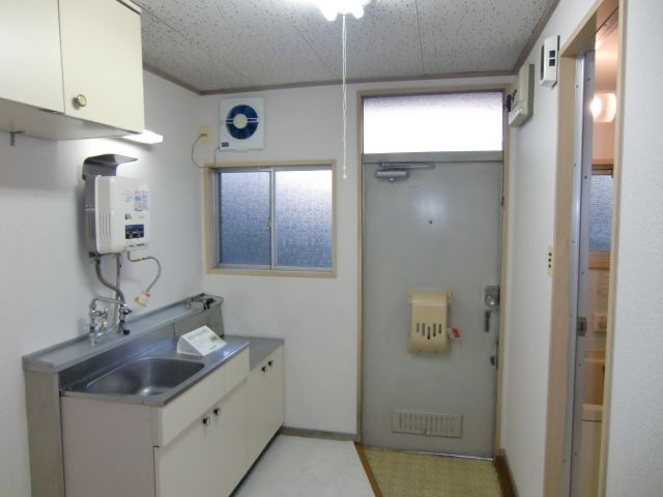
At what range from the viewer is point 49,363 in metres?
1.77

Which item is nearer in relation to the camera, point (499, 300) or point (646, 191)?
point (646, 191)

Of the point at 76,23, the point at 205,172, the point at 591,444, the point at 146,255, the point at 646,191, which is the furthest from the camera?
the point at 205,172

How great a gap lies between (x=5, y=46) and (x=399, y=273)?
2.33 metres

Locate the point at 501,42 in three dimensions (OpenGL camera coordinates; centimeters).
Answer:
(92, 111, -226)

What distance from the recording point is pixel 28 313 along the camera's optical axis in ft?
6.01

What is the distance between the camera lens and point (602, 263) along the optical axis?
7.92ft

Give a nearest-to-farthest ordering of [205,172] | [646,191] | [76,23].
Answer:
[646,191] < [76,23] < [205,172]

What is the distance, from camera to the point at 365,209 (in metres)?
2.92

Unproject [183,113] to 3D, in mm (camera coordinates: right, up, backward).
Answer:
(-1030, 943, -2932)

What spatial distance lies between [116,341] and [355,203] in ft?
5.50

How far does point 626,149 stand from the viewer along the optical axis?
110cm

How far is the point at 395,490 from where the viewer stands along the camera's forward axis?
2.54 metres

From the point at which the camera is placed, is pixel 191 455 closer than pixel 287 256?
Yes

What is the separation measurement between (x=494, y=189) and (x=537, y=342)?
111cm

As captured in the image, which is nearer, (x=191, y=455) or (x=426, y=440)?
(x=191, y=455)

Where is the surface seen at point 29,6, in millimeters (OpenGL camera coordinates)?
(-970, 777, -1350)

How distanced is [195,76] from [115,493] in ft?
7.85

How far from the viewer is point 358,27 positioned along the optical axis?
2.07 metres

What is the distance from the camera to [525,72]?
214 cm

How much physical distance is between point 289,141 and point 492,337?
1948 mm

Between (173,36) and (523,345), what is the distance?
8.12ft

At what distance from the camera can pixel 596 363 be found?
242 cm
